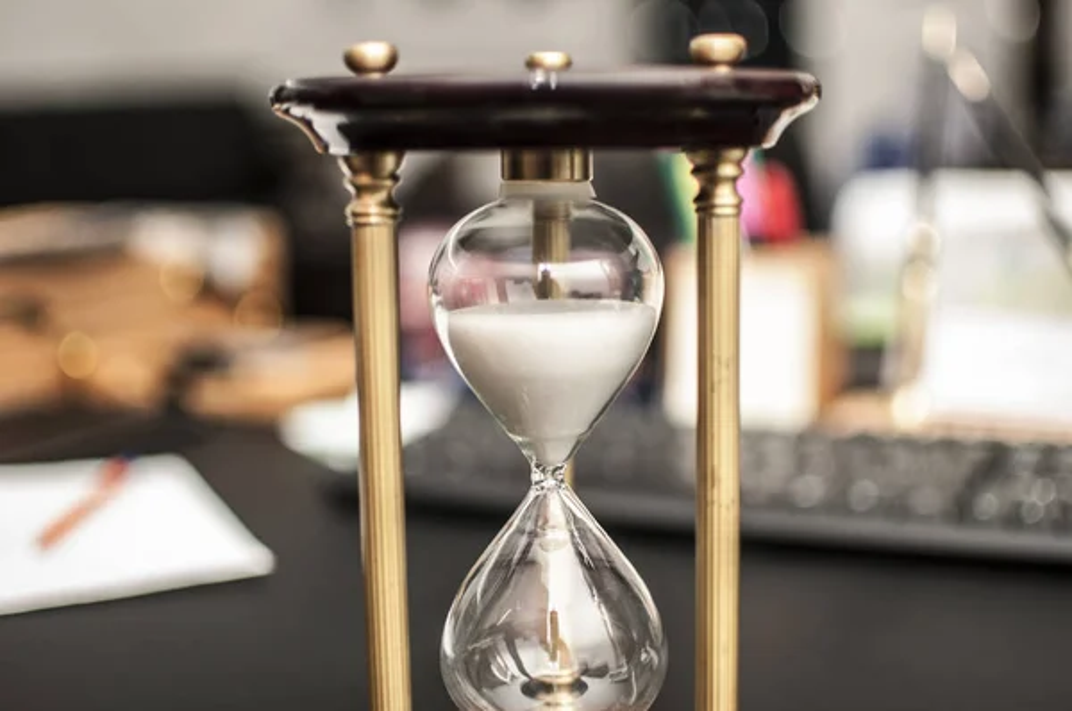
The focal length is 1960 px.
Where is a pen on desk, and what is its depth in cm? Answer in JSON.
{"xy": [88, 502], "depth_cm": 108.2}
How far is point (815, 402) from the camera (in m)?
1.294
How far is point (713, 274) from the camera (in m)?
0.707
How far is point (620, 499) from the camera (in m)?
1.022
